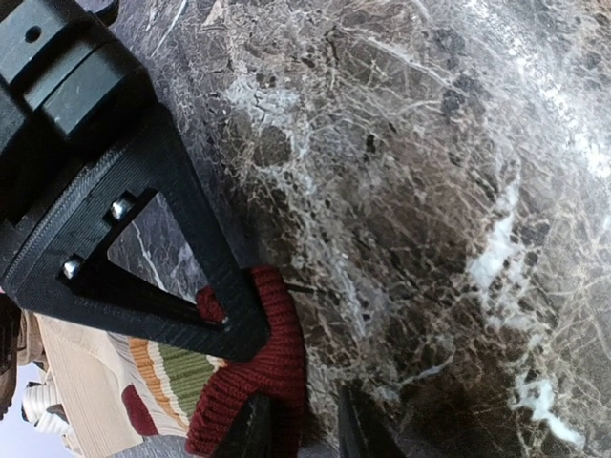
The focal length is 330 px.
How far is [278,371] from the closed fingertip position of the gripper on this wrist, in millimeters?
14

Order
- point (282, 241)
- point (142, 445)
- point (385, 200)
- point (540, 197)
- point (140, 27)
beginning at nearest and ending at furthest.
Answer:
point (540, 197)
point (385, 200)
point (282, 241)
point (140, 27)
point (142, 445)

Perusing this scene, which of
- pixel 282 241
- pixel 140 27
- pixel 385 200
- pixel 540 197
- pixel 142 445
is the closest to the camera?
pixel 540 197

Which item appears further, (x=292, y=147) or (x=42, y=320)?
(x=42, y=320)

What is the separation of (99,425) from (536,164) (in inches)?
11.55

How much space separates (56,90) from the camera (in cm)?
4.2

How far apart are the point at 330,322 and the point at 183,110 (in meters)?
0.118

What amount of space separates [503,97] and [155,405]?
0.222m

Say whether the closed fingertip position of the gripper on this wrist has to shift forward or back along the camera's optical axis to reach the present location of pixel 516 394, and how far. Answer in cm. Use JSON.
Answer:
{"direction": "back", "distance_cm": 2.6}

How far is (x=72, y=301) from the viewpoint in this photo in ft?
0.228

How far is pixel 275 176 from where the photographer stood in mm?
112

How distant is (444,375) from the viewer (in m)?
0.079

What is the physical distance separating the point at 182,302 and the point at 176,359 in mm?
52

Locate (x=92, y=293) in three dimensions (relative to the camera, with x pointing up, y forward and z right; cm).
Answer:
(-1.7, 7.7, -5.6)

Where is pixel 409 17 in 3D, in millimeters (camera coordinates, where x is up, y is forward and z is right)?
(63, 79, 33)

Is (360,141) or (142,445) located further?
(142,445)

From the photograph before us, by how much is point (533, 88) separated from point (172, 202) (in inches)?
3.77

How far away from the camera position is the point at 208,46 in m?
0.134

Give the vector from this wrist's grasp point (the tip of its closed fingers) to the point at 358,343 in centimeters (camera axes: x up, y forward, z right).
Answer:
(1.9, 0.3, 1.6)

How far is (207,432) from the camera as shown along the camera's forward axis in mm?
88

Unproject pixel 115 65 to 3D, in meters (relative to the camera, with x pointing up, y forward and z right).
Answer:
(0.029, 0.046, -0.031)

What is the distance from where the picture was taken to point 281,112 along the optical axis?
10.9 centimetres

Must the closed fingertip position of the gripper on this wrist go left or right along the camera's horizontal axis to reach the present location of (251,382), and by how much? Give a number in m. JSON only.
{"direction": "left", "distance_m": 0.017}

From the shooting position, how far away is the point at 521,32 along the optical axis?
0.200 feet

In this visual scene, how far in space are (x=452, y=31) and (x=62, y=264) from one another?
0.119 meters

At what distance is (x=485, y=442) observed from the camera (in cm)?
7.0

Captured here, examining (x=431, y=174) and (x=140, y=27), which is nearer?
(x=431, y=174)
